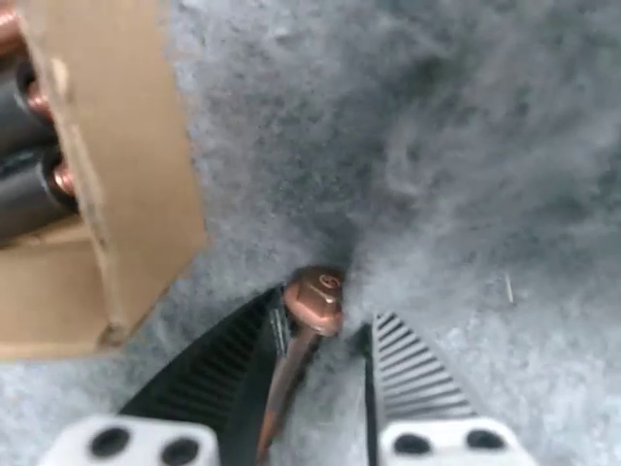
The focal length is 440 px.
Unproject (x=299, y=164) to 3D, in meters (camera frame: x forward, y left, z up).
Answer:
(0.127, 0.004, 0.020)

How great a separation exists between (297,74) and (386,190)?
0.133 feet

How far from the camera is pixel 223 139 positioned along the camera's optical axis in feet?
0.417

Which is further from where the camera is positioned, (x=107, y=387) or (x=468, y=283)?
(x=107, y=387)

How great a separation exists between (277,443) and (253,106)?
121mm

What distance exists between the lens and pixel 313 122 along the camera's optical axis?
0.400ft

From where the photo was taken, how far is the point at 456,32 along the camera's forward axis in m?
0.109

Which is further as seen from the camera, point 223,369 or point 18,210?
point 18,210

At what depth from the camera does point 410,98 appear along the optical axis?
117 millimetres

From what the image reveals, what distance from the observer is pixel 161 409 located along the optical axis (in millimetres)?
84

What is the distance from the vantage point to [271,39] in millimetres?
116

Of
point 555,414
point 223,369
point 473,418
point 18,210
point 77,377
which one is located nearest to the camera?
point 473,418

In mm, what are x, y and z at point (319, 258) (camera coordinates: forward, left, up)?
(136, -3, -8)

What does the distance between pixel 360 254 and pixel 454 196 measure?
0.104 ft

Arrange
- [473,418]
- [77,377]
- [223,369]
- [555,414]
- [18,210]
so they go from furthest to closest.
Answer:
[77,377], [555,414], [18,210], [223,369], [473,418]

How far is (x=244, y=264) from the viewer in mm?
140

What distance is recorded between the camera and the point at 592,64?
10.7 centimetres

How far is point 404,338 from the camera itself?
0.106 m

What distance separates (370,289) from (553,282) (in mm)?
54

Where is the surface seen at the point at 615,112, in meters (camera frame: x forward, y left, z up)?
(0.110, -0.077, 0.031)

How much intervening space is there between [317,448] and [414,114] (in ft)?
0.399

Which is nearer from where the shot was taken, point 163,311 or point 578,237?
point 578,237
